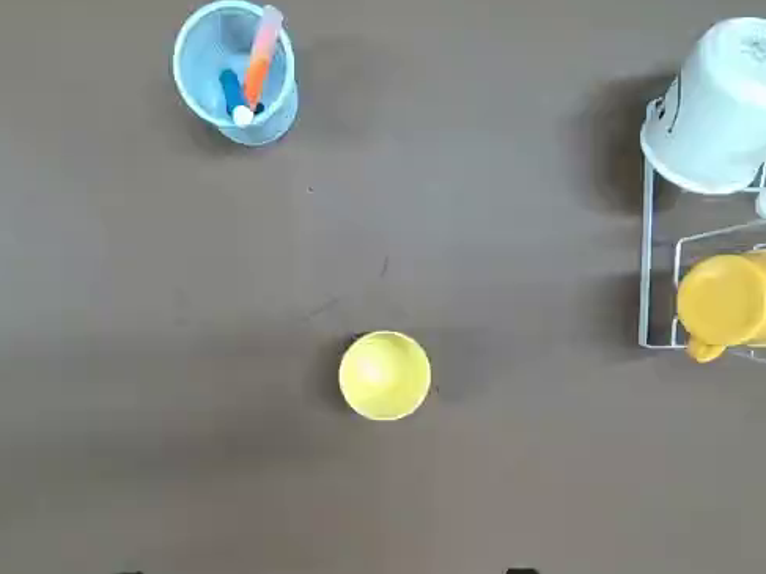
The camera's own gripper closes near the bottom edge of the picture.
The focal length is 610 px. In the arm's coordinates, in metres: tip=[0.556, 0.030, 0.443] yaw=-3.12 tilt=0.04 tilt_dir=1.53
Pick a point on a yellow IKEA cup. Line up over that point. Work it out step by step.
Yellow IKEA cup: at (752, 298)
Where the gripper would land: (358, 351)
Error right in the picture ≈ 0.276 m
Error up in the picture ≈ 0.051 m
Picture right, in the arm's axes = (cos(yaw), sin(yaw)) = (cos(-3.12), sin(-3.12)) = (-1.000, -0.022)
Picture up, in the arm's axes = (-sin(yaw), cos(yaw)) = (0.022, -1.000)
Move = error right * picture right + error up * picture up = 0.276 * (-1.000, -0.022) + 0.051 * (0.022, -1.000) = (-0.275, -0.057) m
New position = tip + move = (0.556, 0.030) + (-0.275, -0.057) = (0.281, -0.027) m
Distance to move = sqrt((-0.275)^2 + (-0.057)^2) = 0.281 m
Lined up before moving (within 0.02 m)? 0.281 >= 0.02, so no
